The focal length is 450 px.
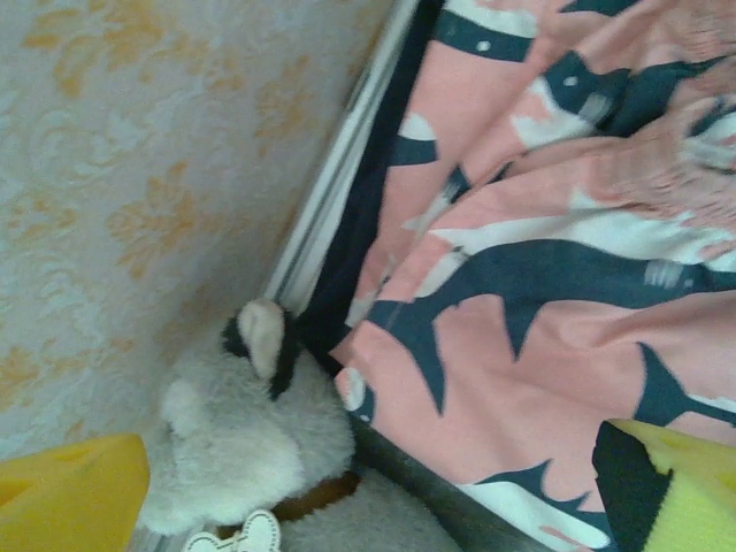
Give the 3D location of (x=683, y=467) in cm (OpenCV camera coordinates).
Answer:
(4.9, 2.9, 6.9)

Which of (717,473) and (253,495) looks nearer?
(717,473)

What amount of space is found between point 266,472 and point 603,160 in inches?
7.61

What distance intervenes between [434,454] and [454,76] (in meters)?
0.17

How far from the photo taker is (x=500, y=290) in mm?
193

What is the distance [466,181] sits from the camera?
0.641 feet

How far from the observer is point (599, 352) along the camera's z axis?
18.6 centimetres

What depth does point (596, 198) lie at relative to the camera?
17.1 cm

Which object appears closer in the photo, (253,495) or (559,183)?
(559,183)

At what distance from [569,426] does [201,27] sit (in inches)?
8.36

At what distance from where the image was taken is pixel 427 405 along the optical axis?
19.8 cm

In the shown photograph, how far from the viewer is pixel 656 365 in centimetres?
18.1

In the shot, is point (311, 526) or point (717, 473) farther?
point (311, 526)

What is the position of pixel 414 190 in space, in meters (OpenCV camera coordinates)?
(0.025, -0.042, 0.221)

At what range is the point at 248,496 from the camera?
208 mm

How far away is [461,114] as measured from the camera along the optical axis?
20.7 centimetres

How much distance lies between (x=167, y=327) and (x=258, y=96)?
13.8 cm

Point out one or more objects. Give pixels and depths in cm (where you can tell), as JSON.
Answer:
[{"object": "plush toy", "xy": [248, 426], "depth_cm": 21.0}, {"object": "navy garment", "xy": [384, 162]}]
